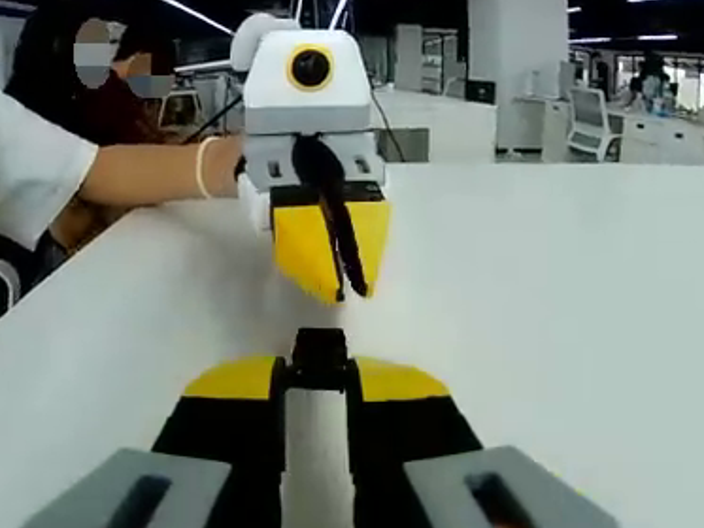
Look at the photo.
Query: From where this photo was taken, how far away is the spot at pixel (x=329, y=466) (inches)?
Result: Its depth is about 6 in.
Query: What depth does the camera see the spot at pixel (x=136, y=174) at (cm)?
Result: Approximately 37 cm.
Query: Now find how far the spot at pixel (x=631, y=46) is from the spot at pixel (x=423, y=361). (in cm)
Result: It comes to 603 cm.
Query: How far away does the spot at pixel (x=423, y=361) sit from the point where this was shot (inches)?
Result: I'd estimate 8 in.
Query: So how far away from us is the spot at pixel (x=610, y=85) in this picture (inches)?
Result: Roughly 172 in from the viewpoint.
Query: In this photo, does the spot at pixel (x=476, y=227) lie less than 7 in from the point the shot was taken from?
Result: no
